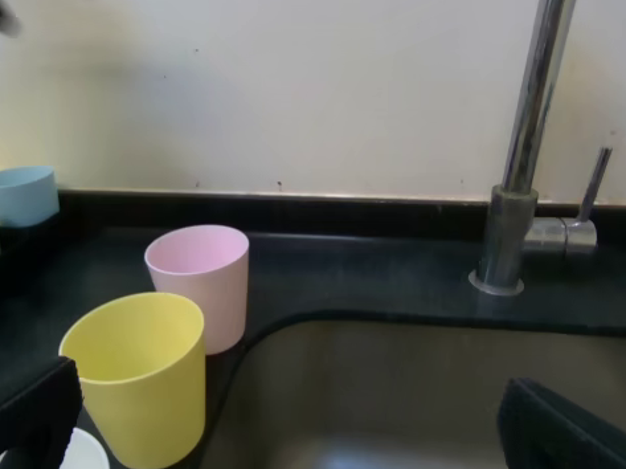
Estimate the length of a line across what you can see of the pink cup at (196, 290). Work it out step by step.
Actual size ~ 6.7 cm
Endpoints: (156, 290), (246, 290)
Apparent size = 246 - 156 = 90 px
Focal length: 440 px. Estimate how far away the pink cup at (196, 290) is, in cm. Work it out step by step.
Distance from the camera = focal length * actual size / apparent size = 440 * 6.7 / 90 = 32.8 cm
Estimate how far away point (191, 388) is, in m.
0.245
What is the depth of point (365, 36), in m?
0.436
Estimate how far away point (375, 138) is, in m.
0.479
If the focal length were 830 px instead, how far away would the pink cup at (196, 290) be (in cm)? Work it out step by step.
Distance from the camera = focal length * actual size / apparent size = 830 * 6.7 / 90 = 61.8 cm
